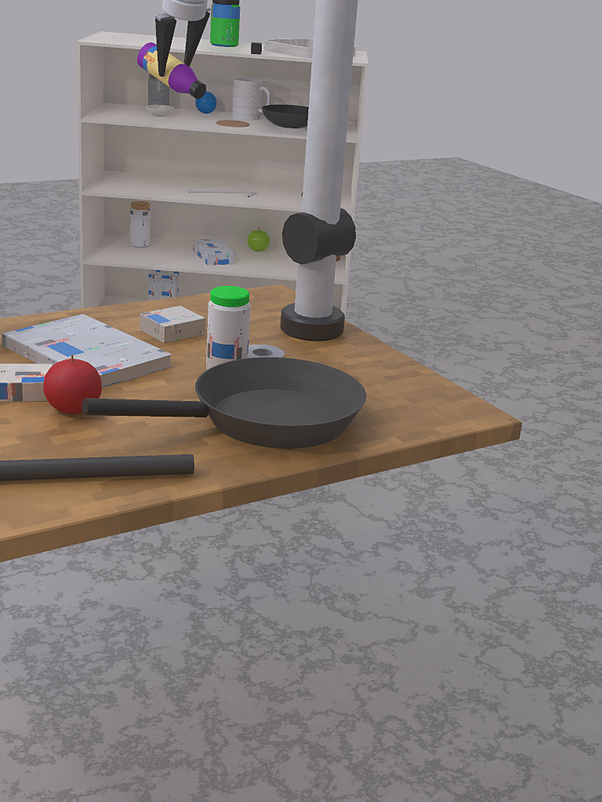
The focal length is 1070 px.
Out of the book at 89,346 and the bottle at 173,72, which is closer in?
=> the book
Out of the box at 172,324 and the surface at 46,308, which is closer in?
=> the box at 172,324
Out of the surface at 98,41 and the pan at 260,401, which is closer in?
=> the pan at 260,401
Out of the surface at 248,404 and the surface at 255,331, which is closer in?
=> the surface at 248,404
Out of the surface at 571,233 and the surface at 349,83, which is closer in?
=> the surface at 349,83
